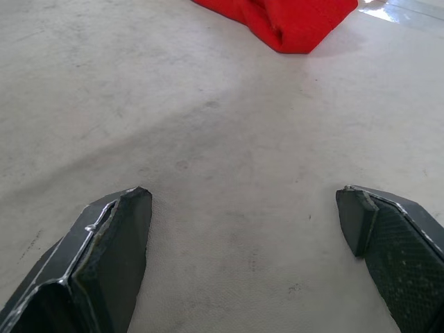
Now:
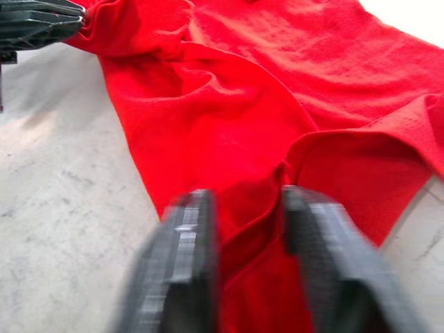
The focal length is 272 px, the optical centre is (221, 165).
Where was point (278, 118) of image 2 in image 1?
out of view
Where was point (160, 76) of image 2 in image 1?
out of view
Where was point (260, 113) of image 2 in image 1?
out of view
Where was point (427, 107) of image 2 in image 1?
out of view
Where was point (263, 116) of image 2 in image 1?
out of view
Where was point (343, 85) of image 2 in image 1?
out of view
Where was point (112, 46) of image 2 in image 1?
out of view
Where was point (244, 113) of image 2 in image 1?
out of view
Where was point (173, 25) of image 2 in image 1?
out of view
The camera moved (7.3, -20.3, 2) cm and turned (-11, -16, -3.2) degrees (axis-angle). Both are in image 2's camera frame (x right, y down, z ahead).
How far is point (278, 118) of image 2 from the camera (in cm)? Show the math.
Same point in image 1: out of view, so can't triangulate
Depth by eye ≈ 14.6 cm
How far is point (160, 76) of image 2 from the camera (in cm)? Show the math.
Same point in image 1: out of view, so can't triangulate
Depth by eye ≈ 18.7 cm
